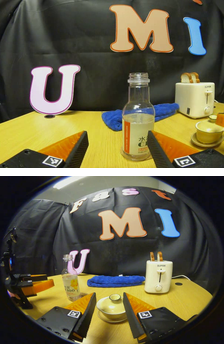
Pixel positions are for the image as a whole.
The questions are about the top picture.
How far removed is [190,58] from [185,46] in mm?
83

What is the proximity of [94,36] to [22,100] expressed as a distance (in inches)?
23.99

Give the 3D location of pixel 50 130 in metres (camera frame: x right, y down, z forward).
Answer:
(-0.203, 0.174, 0.323)

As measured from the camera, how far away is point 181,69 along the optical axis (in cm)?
57.2

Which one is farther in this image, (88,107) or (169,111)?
(88,107)

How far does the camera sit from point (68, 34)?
0.548 metres

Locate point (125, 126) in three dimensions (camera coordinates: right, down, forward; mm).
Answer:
(22, 79, 182)

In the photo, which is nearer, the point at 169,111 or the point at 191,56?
the point at 169,111

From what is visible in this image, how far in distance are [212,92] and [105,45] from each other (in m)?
0.533

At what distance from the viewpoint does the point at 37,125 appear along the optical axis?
0.349 meters

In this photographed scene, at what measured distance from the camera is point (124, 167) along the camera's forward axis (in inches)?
6.41

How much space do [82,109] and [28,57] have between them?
47.6 centimetres

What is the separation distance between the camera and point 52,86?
1.860ft

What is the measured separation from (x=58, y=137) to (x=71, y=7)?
0.727 metres

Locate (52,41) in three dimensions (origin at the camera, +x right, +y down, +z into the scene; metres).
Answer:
(-0.334, -0.263, 0.552)

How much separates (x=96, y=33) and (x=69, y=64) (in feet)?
0.742

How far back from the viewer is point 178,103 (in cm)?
49.7

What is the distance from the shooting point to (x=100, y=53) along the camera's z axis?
1.816 ft

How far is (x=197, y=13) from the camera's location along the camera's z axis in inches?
20.28

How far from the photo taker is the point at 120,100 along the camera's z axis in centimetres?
57.8
